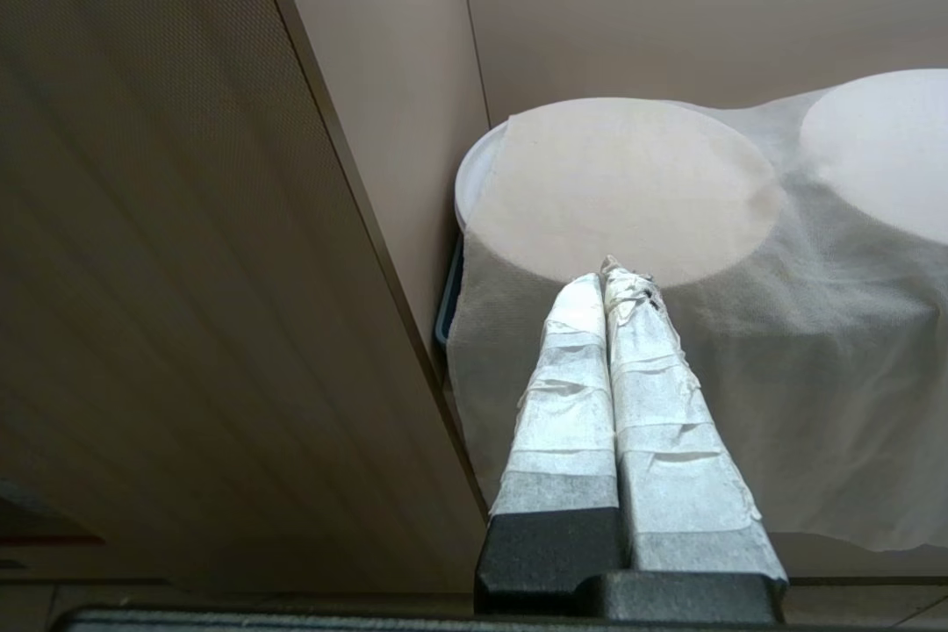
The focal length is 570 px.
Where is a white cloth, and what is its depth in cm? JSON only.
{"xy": [783, 351], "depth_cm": 36.0}
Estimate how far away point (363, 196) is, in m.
0.273
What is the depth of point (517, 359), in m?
0.372
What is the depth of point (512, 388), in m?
0.388
